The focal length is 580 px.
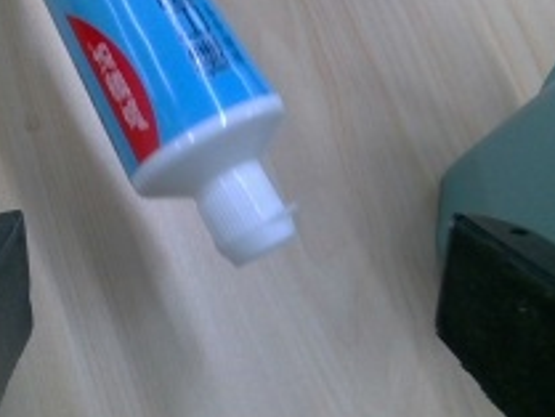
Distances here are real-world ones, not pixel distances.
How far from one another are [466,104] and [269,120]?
0.165 metres

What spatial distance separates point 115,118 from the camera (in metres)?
0.114

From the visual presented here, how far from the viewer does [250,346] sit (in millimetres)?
198

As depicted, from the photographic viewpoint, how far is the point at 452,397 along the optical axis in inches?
8.56

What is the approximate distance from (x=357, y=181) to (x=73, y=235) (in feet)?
0.358

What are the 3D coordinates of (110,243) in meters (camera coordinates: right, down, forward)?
(-0.057, 0.012, 0.192)

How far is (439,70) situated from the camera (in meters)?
0.260

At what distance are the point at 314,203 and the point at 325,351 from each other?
54 mm

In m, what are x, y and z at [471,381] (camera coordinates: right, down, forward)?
(0.068, 0.062, 0.221)

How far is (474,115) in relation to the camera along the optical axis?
0.258 m

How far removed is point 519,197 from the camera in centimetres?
19.1

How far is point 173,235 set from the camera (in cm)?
20.0

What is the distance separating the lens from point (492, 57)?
27.2 cm

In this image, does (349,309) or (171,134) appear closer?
(171,134)

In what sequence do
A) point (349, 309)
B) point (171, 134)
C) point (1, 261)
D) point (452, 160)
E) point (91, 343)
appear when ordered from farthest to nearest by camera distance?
point (452, 160) > point (349, 309) > point (91, 343) > point (171, 134) > point (1, 261)

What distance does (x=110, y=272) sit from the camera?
0.620 ft

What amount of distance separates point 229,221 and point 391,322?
0.119 meters

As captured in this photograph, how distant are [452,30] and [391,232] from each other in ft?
0.334

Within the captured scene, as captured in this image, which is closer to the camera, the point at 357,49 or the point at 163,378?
the point at 163,378

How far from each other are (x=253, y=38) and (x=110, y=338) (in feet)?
0.428

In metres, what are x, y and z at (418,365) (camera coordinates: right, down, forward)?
(0.049, 0.056, 0.216)

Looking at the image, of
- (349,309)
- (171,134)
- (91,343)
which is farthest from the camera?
(349,309)

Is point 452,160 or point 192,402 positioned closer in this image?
point 192,402
